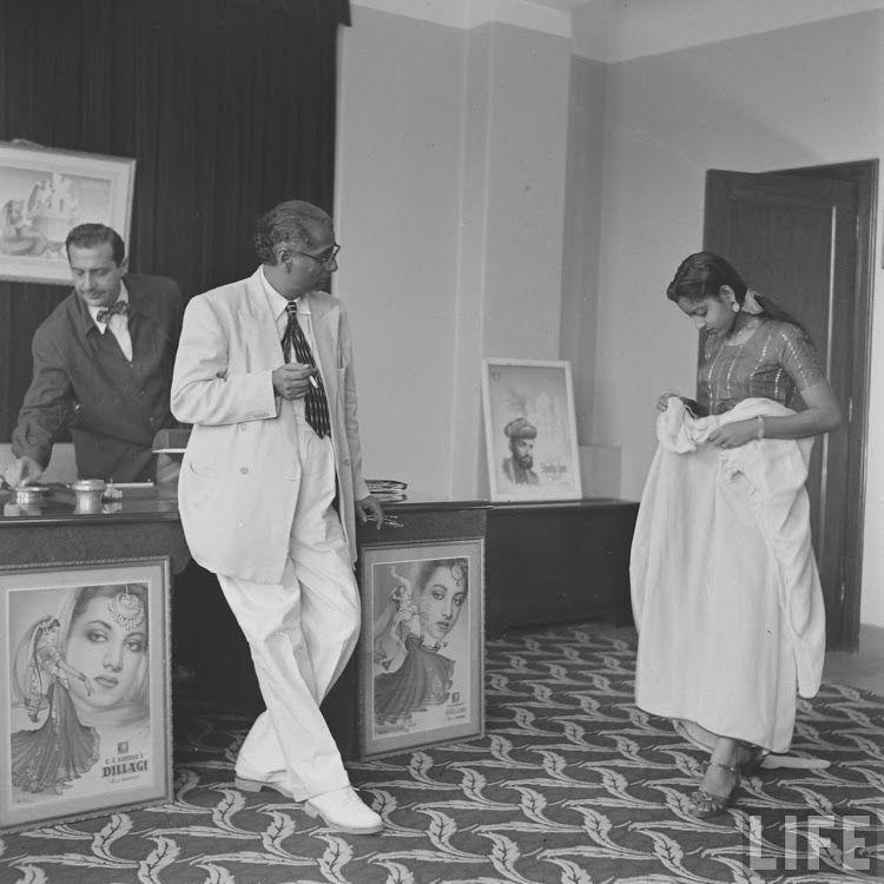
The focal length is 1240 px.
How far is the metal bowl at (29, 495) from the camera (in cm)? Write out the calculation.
Endpoints: (14, 495), (49, 492)
Physical size ≈ 11.9 cm
Size in the image = √((49 − 14)² + (495 − 492)²) = 35 px
Distance = focal length × physical size ÷ size in the image = 1240 × 11.9 ÷ 35 = 421.6 cm
